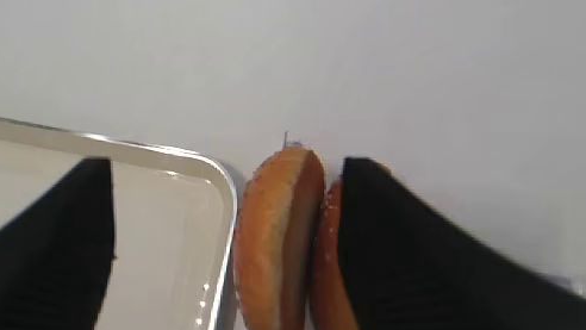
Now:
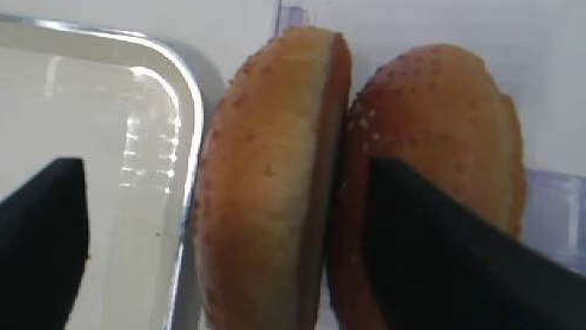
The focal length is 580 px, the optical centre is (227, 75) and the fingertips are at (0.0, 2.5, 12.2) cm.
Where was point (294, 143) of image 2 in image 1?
[283, 195]
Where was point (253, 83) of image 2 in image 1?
[265, 169]
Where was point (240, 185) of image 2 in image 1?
[256, 214]
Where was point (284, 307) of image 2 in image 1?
[276, 272]
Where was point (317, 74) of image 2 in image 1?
[296, 166]
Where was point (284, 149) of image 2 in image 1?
[278, 197]
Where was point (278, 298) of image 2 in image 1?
[273, 265]
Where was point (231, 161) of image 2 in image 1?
[252, 204]
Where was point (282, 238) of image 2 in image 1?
[275, 236]
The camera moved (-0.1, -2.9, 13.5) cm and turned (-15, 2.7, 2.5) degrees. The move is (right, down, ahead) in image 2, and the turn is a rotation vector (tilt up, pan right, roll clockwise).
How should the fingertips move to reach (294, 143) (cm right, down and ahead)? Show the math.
Same point in image 1: (283, 195)
Lens distortion: small
With the camera's turn undone = (283, 195) rotated by (15, -2.7, -2.5) degrees = (256, 39)
Disparity in y = 39 - 143 = -104 px
Pixels from centre = 39 - 75 = -36 px
Depth = (focal length * move down - pixels from centre * move ahead) / disparity = (580 * (-2.9) - (-36) * 13.5) / (-104) = (-1682 - (-486)) / (-104) = -1196 / (-104) = 11.5 cm
Right of the camera = (x - centre x) * depth / focal length = (294 - 227) * 11.5 / 580 = 1.3 cm
Down from the camera = (y - centre y) * depth / focal length = (143 - 75) * 11.5 / 580 = 1.3 cm
Offset = (right, down, depth) - fingertips = (1.3, 1.3, 11.5) - (0.0, 2.5, 12.2) = (1.3, -1.2, -0.7) cm
Between the fingers? maybe
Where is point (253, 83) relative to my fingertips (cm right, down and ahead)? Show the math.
Same point in image 1: (265, 169)
Lens distortion: small
With the camera's turn undone = (265, 169) rotated by (15, -2.7, -2.5) degrees = (238, 15)
Disparity in y = 15 - 83 = -68 px
Pixels from centre = 15 - 75 = -60 px
Depth = (focal length * move down - pixels from centre * move ahead) / disparity = (580 * (-2.9) - (-60) * 13.5) / (-68) = (-1682 - (-810)) / (-68) = -872 / (-68) = 12.8 cm
Right of the camera = (x - centre x) * depth / focal length = (253 - 227) * 12.8 / 580 = 0.6 cm
Down from the camera = (y - centre y) * depth / focal length = (83 - 75) * 12.8 / 580 = 0.2 cm
Offset = (right, down, depth) - fingertips = (0.6, 0.2, 12.8) - (0.0, 2.5, 12.2) = (0.6, -2.3, 0.6) cm
Between the fingers? no
